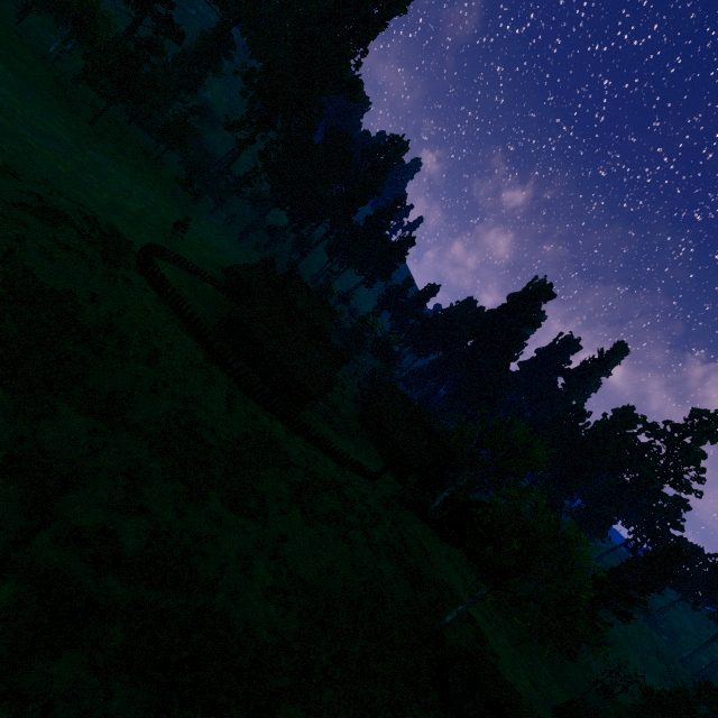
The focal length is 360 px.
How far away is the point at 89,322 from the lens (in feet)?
60.0

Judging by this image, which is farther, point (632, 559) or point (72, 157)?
point (632, 559)

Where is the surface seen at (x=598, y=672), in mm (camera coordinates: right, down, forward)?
(41803, 54726, 62656)

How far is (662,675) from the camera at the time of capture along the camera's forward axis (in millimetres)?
75625

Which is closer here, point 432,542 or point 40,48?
point 432,542

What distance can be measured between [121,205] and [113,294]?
24247 millimetres

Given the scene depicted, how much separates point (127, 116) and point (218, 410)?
69.5 metres

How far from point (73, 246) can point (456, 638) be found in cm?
3488

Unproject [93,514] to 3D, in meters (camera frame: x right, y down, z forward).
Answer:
(-8.66, 5.07, 11.72)

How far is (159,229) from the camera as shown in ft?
142

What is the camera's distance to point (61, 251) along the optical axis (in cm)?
1997

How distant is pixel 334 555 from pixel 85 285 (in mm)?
20824

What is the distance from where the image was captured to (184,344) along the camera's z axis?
909 inches

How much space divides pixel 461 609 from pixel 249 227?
243ft

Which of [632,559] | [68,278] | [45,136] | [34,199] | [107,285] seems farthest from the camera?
[632,559]

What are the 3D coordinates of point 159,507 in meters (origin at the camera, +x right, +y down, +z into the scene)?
(-7.97, 5.95, 14.38)

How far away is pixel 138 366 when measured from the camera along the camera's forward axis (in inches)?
736

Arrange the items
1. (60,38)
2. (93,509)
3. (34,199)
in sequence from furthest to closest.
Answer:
(60,38) → (34,199) → (93,509)

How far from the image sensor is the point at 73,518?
1105 cm

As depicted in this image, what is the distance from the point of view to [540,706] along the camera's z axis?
28.3 metres

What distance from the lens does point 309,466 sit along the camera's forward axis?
27531 millimetres

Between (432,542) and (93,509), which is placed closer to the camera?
(93,509)

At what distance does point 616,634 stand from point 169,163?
126764mm
